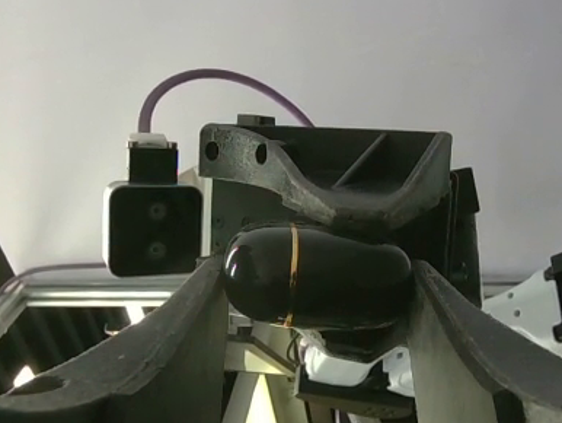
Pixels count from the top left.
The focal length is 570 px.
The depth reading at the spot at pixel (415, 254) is 20.9 cm.
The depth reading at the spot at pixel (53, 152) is 81.5 cm.
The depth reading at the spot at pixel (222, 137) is 22.9 cm.
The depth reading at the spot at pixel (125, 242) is 25.9 cm.
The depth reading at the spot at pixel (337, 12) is 63.2 cm.
